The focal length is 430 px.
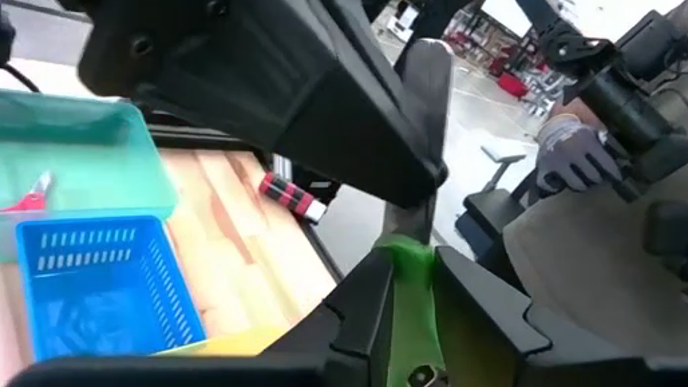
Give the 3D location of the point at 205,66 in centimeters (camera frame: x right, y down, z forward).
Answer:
(-3.1, -2.8, 9.9)

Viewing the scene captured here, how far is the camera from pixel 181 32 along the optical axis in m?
0.094

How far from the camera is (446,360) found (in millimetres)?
91

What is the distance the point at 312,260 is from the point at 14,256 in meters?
0.316

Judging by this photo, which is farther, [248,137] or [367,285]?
[248,137]

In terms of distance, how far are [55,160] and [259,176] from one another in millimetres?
258

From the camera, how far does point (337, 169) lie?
0.330 ft

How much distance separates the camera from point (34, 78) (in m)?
0.590

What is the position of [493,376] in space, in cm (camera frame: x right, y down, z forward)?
(2.3, 2.9, 6.6)

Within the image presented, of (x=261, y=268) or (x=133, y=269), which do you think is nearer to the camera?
(x=133, y=269)

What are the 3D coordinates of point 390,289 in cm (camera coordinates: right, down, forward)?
(0.9, 1.9, 8.7)

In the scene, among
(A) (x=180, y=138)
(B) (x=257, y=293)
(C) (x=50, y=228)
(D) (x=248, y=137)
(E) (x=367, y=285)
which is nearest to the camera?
(E) (x=367, y=285)

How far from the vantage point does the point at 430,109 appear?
0.310 feet

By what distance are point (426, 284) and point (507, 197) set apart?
184.6 centimetres

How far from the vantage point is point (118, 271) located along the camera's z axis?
446 millimetres

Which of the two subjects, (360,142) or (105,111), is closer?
(360,142)

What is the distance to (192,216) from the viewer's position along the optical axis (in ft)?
1.806

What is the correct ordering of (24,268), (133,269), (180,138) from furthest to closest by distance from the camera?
(180,138)
(133,269)
(24,268)

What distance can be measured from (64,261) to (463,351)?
0.437 metres

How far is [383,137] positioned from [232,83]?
0.119 ft

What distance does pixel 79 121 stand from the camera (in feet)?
1.738

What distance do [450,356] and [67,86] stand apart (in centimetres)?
67.2

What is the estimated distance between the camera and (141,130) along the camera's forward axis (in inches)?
20.78
